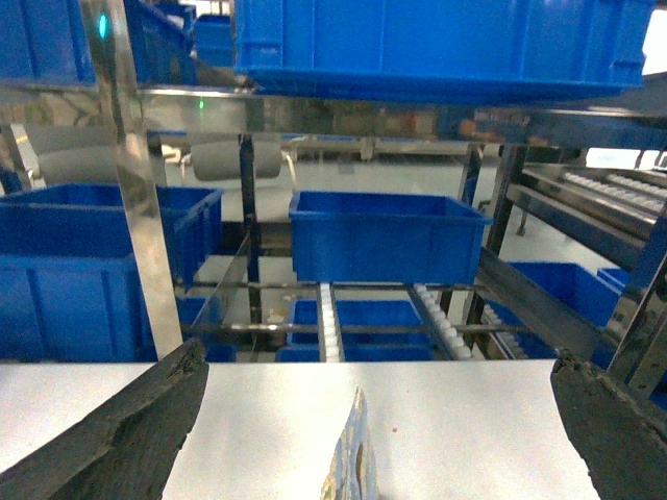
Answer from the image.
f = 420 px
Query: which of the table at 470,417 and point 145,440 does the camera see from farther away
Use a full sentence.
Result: Checking the table at 470,417 against point 145,440, the farther from the camera turns out to be the table at 470,417.
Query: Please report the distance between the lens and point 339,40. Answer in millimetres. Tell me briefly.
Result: The distance between the lens and point 339,40 is 386mm.
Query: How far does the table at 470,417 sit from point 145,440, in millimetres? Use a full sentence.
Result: The 3D distance between point 145,440 and the table at 470,417 comes to 510mm.
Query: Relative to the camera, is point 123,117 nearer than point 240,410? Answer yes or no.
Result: yes
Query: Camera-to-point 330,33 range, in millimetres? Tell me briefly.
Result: The distance between the lens and point 330,33 is 384mm.
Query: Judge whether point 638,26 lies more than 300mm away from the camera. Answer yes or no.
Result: yes
